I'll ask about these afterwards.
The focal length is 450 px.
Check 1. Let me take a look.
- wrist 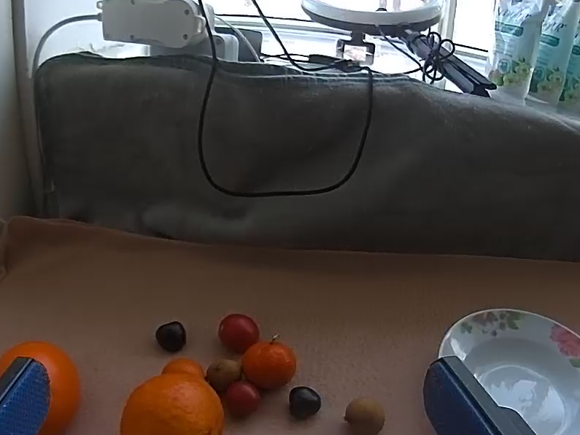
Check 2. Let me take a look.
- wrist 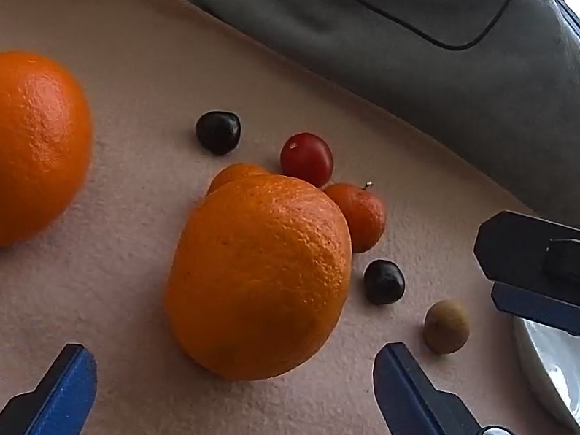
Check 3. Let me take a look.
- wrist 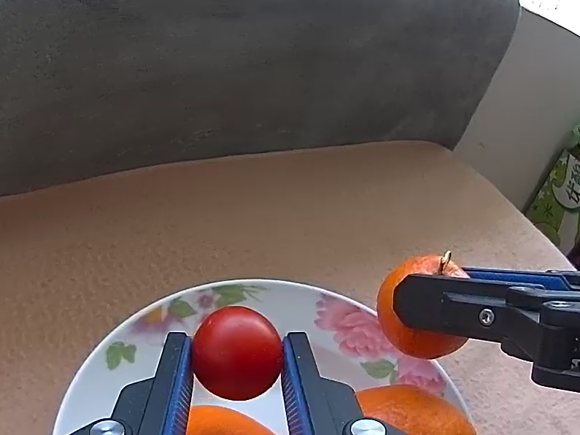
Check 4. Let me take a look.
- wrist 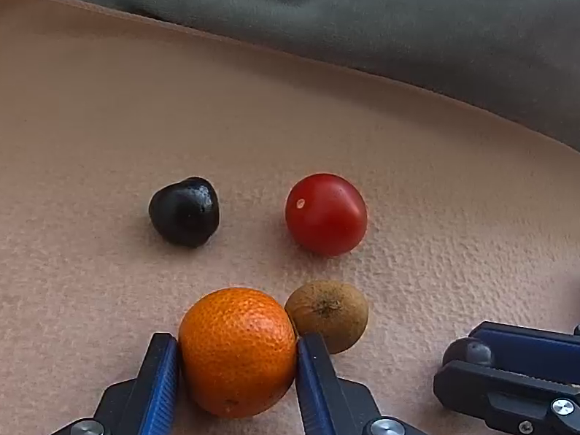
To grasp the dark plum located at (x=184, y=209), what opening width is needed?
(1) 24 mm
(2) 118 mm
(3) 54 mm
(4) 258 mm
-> 1
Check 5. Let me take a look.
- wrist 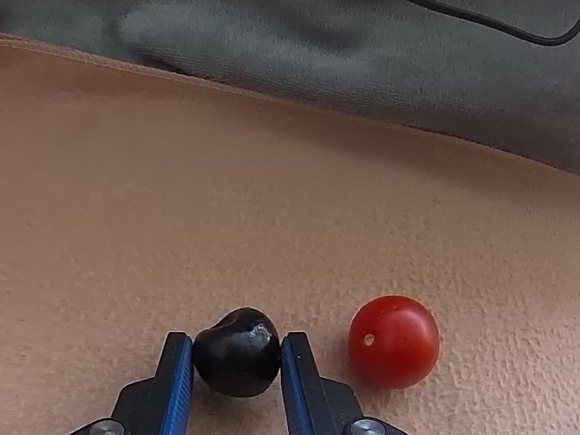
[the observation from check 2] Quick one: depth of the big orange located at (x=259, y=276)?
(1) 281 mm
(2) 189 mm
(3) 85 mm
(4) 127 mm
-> 4
